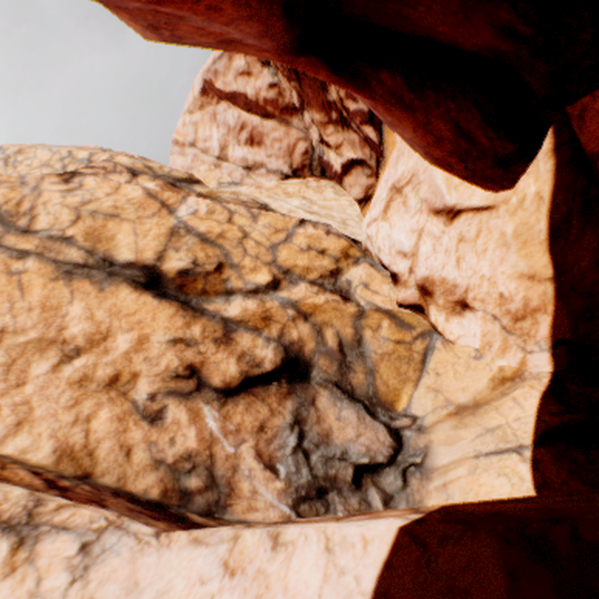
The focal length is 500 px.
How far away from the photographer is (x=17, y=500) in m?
9.52

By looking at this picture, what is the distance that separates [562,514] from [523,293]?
10.2 m

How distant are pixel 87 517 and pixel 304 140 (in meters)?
26.4

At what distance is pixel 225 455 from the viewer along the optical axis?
13.2 metres

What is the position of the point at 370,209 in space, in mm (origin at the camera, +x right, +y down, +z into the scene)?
(2621, -3157, 17924)

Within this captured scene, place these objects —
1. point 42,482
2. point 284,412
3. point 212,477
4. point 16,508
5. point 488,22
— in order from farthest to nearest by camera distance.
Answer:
1. point 284,412
2. point 212,477
3. point 42,482
4. point 16,508
5. point 488,22

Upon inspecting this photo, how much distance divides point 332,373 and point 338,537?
1008cm

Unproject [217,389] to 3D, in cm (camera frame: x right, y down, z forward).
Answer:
(-232, 265, 1439)

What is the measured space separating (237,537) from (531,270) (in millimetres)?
10487

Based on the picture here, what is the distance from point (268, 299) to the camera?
1631 cm

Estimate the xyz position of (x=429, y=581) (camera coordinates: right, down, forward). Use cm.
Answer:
(120, 260, 430)

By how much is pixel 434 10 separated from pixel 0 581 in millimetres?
9584

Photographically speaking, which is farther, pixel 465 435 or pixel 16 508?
pixel 465 435

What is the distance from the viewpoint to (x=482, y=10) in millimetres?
4124

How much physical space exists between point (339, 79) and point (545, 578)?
484 cm

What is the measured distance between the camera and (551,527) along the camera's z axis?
13.0ft

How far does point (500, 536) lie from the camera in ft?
13.8

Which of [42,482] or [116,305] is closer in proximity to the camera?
[42,482]

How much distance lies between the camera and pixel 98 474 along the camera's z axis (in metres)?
12.1

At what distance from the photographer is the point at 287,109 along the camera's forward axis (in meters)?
30.5

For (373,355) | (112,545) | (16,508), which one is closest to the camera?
(112,545)

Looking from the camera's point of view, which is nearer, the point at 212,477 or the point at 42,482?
the point at 42,482

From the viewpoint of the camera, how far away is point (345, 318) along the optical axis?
16.1 metres
